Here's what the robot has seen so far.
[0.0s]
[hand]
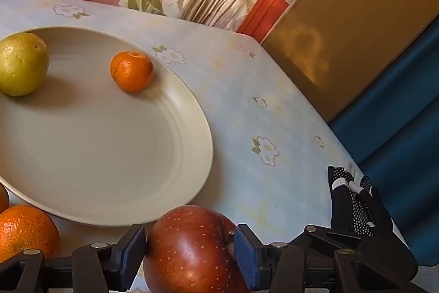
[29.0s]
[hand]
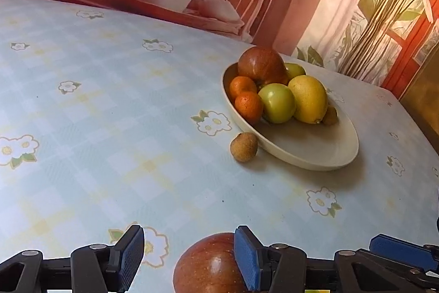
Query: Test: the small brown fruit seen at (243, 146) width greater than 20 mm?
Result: Yep.
